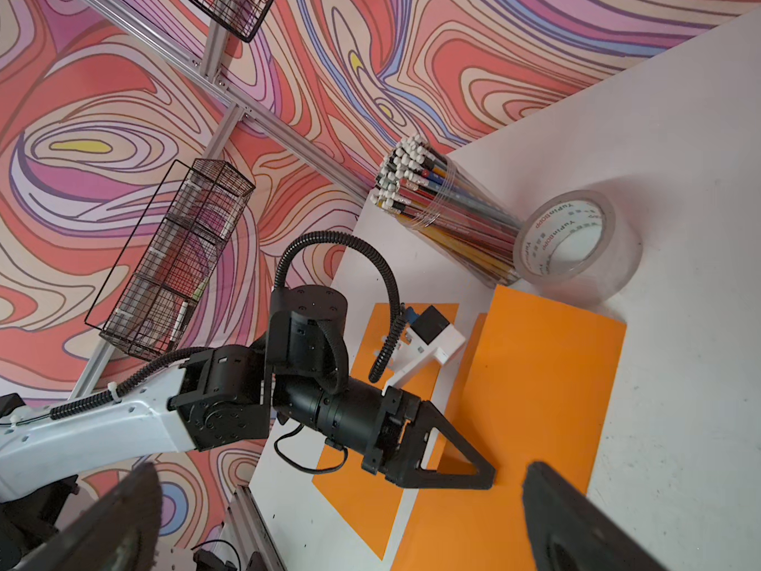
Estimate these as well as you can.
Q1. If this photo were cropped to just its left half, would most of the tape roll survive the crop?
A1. No

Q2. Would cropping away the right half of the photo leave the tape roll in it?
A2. No

